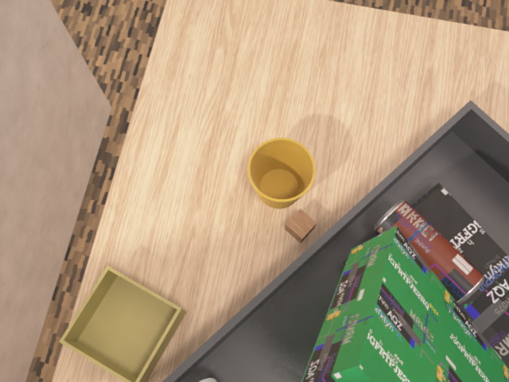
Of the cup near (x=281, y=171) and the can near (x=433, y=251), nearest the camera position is the can.
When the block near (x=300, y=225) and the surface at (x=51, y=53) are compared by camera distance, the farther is the surface at (x=51, y=53).
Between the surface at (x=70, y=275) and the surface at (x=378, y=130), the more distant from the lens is the surface at (x=70, y=275).
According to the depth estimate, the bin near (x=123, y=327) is 68.5 cm from the camera.
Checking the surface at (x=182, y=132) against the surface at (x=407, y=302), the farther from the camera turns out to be the surface at (x=182, y=132).
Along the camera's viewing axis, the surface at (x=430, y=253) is 63.1 cm out.
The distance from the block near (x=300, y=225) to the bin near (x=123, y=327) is 26.0 cm.
